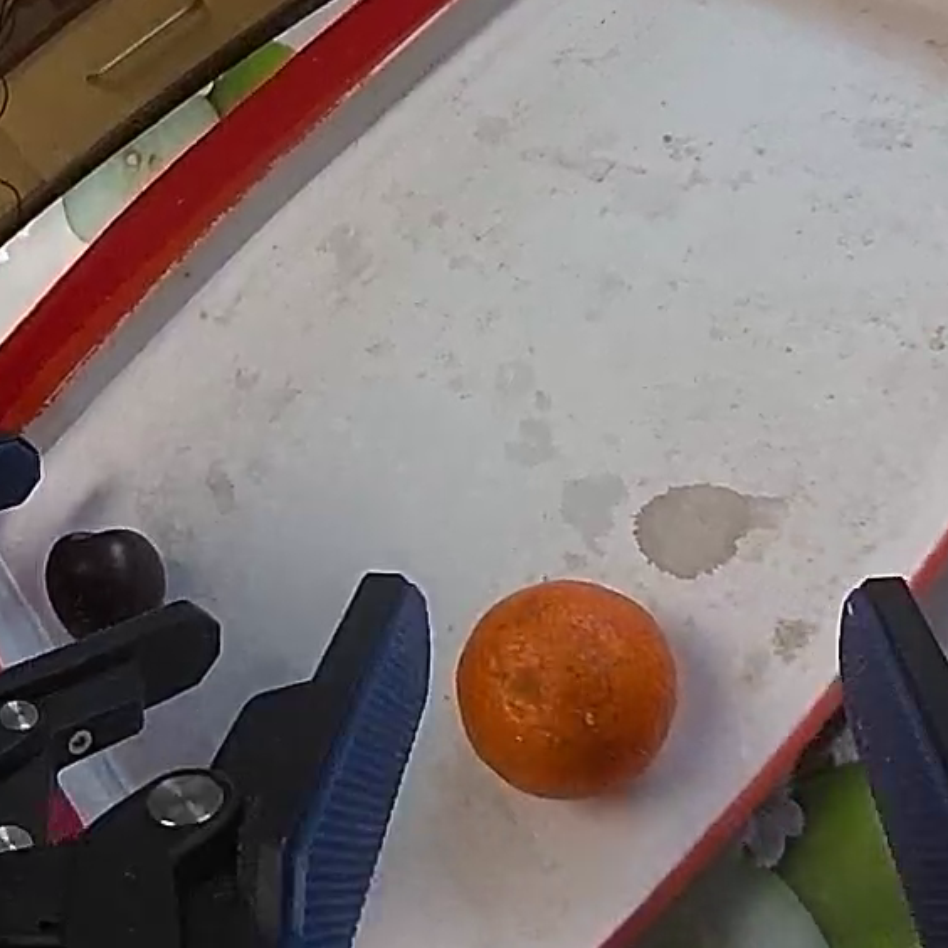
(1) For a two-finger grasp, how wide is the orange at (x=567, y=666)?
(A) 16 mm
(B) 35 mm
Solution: B
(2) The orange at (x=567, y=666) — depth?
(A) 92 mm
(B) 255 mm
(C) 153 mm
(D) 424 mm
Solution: C
